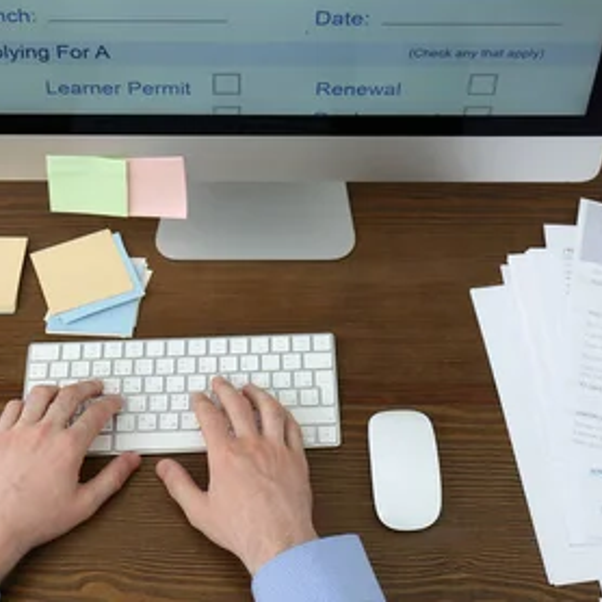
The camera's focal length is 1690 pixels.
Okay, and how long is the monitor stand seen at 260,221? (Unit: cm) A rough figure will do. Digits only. 19
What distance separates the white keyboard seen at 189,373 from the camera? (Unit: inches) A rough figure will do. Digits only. 59
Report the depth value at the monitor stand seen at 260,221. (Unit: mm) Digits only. 1628
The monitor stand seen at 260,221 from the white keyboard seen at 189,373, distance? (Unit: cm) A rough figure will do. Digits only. 20
